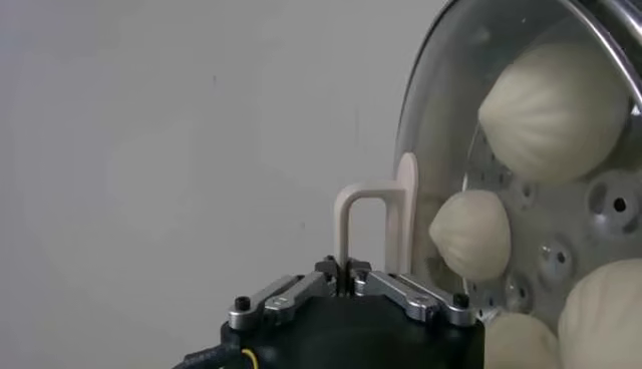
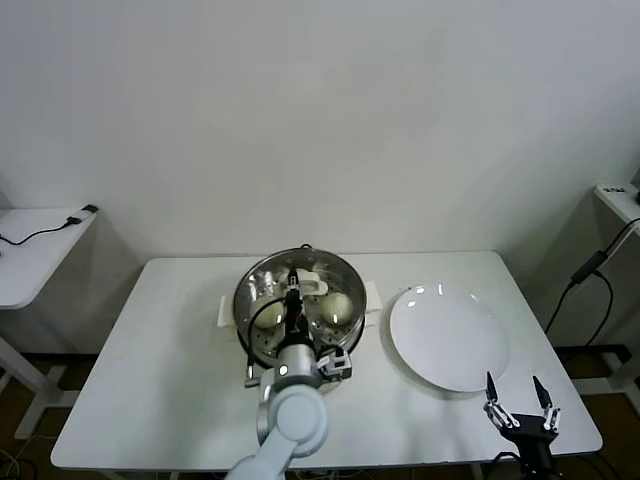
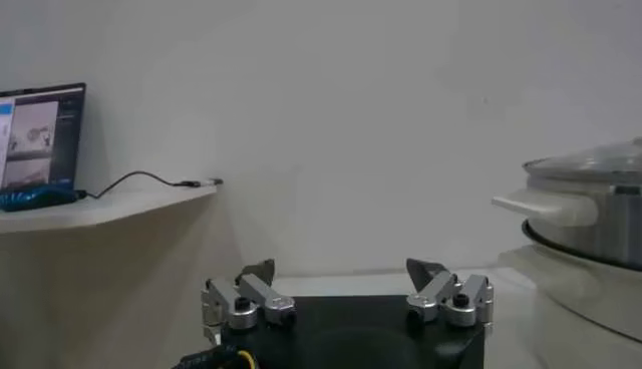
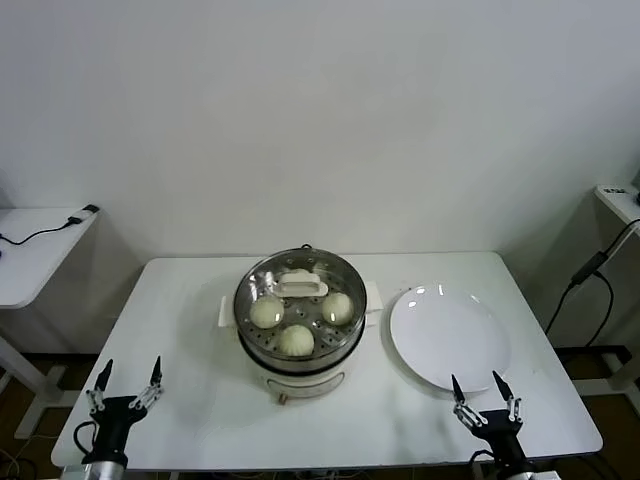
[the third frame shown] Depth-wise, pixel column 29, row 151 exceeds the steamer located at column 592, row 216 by 456 millimeters.
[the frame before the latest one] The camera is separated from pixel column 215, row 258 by 719 millimeters.
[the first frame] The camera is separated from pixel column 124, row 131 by 505 millimeters.
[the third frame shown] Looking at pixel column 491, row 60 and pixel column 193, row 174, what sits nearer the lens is pixel column 491, row 60.
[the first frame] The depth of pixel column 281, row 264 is 550 millimeters.
